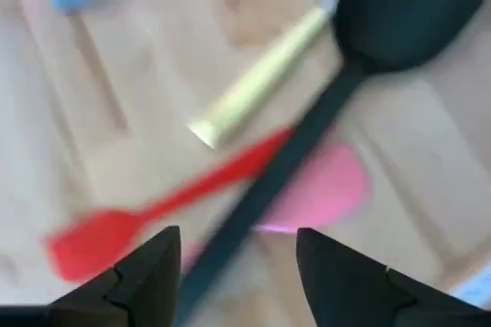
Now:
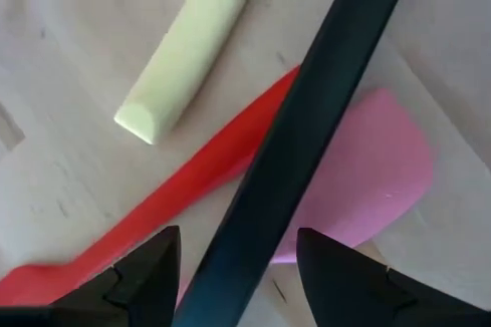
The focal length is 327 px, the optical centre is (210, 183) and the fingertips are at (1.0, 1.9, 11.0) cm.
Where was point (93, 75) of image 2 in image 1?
[181, 101]
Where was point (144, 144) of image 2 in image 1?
[204, 147]
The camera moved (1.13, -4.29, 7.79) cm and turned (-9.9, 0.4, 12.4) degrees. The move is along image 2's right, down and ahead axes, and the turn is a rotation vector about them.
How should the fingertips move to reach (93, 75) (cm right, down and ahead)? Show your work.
In image 1: (181, 101)
Lens distortion: small
With the camera's turn undone = (181, 101) rotated by (9.9, -0.4, -12.4) degrees = (153, 47)
Shift in x = 153 - 93 = 60 px
Pixels from centre = 153 - 210 = -57 px
Depth = (focal length * move right - pixels from centre * move ahead) / shift = (327 * 1.13 - (-57) * 7.79) / 60 = (369.51 - (-444.03)) / 60 = 813.54 / 60 = 13.6 cm
Right of the camera = (x - centre x) * depth / focal length = (93 - 210) * 13.6 / 327 = -4.9 cm
Down from the camera = (y - centre y) * depth / focal length = (75 - 183) * 13.6 / 327 = -4.5 cm
From the fingertips = (right, down, depth) - fingertips = (-4.9, -4.5, 13.6) - (1.0, 1.9, 11.0) = (-5.9, -6.4, 2.6) cm
Between the fingers? no
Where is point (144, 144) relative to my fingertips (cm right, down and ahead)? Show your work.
In image 1: (204, 147)
Lens distortion: small
With the camera's turn undone = (204, 147) rotated by (9.9, -0.4, -12.4) degrees = (187, 91)
Shift in y = 91 - 144 = -53 px
Pixels from centre = 91 - 183 = -92 px
Depth = (focal length * move down - pixels from centre * move ahead) / shift = (327 * (-4.29) - (-92) * 7.79) / (-53) = (-1402.83 - (-716.68)) / (-53) = -686.15 / (-53) = 12.9 cm
Right of the camera = (x - centre x) * depth / focal length = (144 - 210) * 12.9 / 327 = -2.6 cm
Down from the camera = (y - centre y) * depth / focal length = (144 - 183) * 12.9 / 327 = -1.5 cm
From the fingertips = (right, down, depth) - fingertips = (-2.6, -1.5, 12.9) - (1.0, 1.9, 11.0) = (-3.6, -3.4, 1.9) cm
Between the fingers? no
